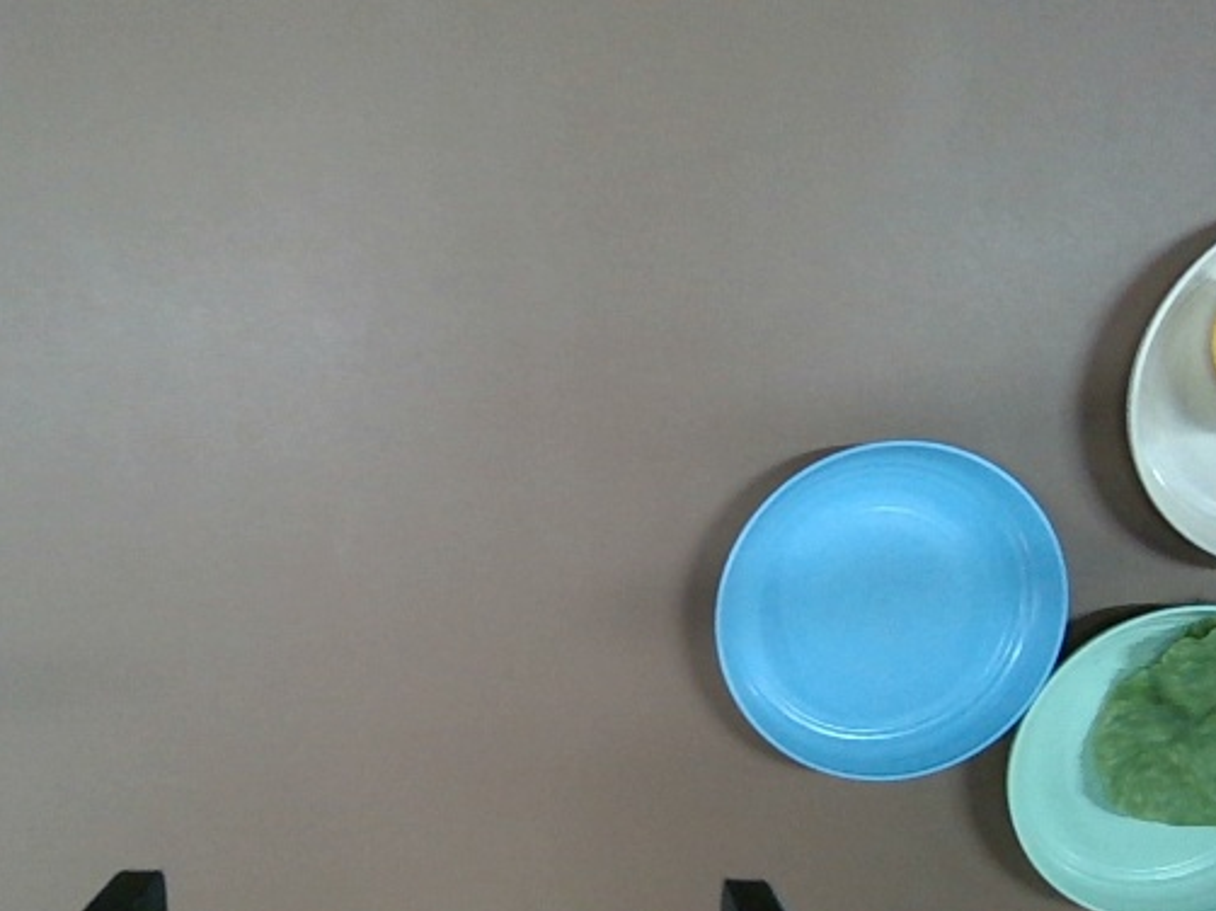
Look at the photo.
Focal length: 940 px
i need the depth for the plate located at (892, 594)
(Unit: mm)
546 mm or so.
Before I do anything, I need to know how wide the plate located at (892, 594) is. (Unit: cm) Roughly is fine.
Around 20 cm, I'd say.
